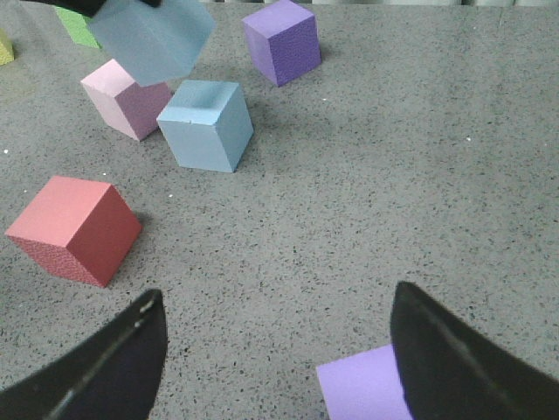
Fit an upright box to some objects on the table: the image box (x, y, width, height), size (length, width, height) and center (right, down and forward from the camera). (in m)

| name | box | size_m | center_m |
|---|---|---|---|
| pink cube | [5, 176, 136, 111] | [0.063, 0.061, 0.060] | [-0.162, 0.020, 0.354] |

